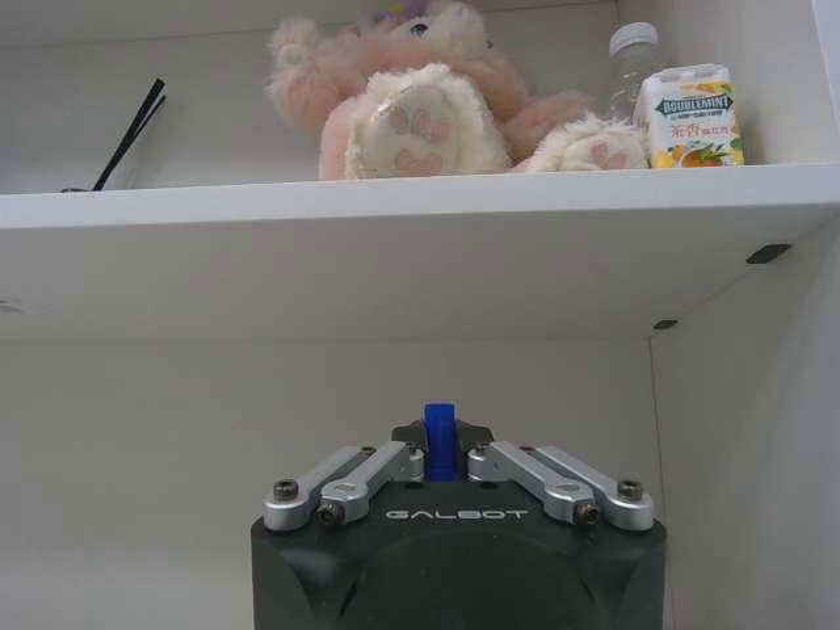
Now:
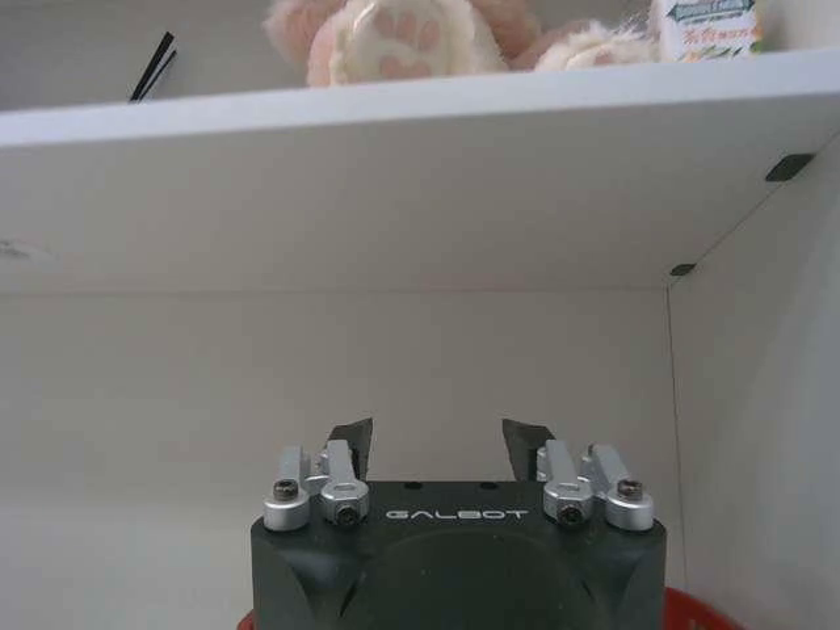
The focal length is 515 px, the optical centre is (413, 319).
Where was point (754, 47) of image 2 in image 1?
[734, 144]
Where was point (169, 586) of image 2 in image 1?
out of view
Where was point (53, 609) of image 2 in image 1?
out of view
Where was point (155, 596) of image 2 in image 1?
out of view
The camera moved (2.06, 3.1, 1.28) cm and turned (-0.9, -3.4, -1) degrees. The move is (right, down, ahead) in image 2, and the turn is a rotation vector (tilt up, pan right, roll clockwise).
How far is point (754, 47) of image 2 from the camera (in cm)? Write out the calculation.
Match in image 1: (734, 144)
Lens distortion: small
Corrected for the turn = (734, 144) rotated by (0.9, 3.4, 1) degrees = (783, 134)
Disparity in y = 134 - 47 = 87 px
Pixels from centre = 134 - 319 = -185 px
Depth = (focal length × move down - pixels from centre × move ahead) / disparity = (515 × 3.1 - (-185) × 1.28) / 87 = (1596.5 - (-236.8)) / 87 = 1833.3 / 87 = 21.1 cm
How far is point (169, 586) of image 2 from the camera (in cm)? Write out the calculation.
Match in image 1: out of view, so can't triangulate
Depth ≈ 37.6 cm
